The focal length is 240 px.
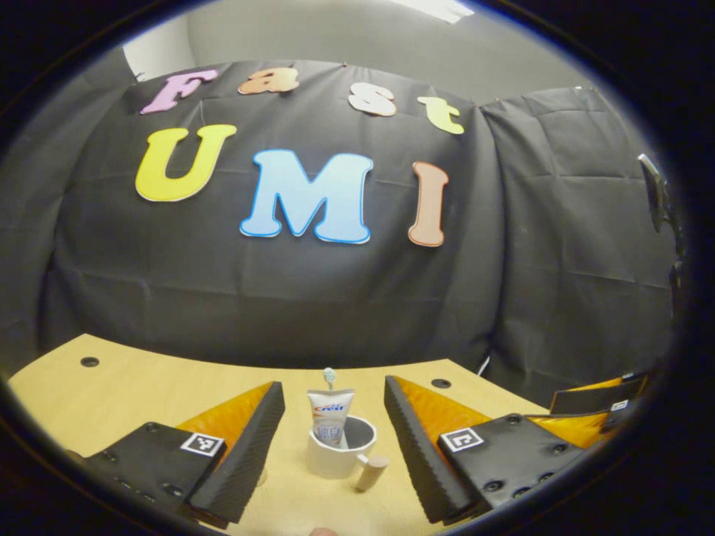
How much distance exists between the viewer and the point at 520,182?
866 mm

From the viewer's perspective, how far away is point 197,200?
0.619 m

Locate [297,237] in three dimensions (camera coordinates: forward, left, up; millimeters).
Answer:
(717, 185, 108)

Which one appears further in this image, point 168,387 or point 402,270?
point 402,270

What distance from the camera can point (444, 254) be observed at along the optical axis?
88.4cm

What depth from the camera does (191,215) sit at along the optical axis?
0.614 meters

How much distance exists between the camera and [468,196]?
922 millimetres

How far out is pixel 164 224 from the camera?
1.904ft

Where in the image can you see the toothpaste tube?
(331, 415)

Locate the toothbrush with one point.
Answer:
[329, 374]

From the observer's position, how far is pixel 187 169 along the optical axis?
604mm

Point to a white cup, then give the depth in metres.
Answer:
(339, 455), 0.189 metres

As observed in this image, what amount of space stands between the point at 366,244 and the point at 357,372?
1.480 feet

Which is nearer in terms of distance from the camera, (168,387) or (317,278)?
(168,387)

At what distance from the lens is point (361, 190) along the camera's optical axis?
78.3cm

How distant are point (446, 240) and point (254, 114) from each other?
0.936m

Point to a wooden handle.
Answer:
[370, 472]

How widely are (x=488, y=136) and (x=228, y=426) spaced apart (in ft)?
4.866

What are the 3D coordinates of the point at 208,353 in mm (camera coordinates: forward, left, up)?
(624, 481, -318)

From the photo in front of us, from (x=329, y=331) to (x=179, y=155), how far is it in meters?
0.905

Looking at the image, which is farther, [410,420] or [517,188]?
[517,188]
